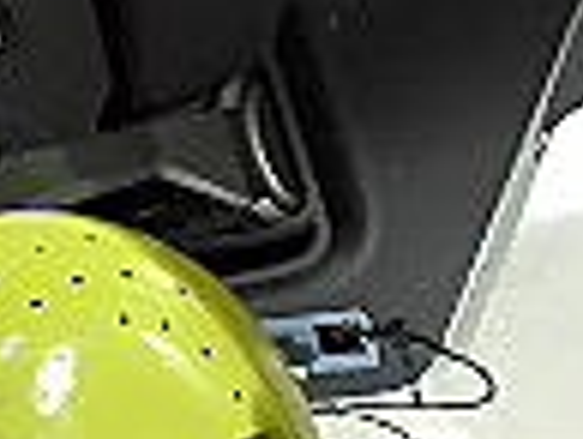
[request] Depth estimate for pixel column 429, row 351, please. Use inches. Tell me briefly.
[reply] 17.4 in or so.
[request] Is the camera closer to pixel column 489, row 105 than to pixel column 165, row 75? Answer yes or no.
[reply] yes
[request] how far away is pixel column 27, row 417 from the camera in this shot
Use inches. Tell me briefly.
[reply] The camera is 6.1 in from pixel column 27, row 417.
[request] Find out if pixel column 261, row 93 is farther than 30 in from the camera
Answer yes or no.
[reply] no
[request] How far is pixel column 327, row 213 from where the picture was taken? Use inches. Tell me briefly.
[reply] It's roughly 17.4 in from the lens.
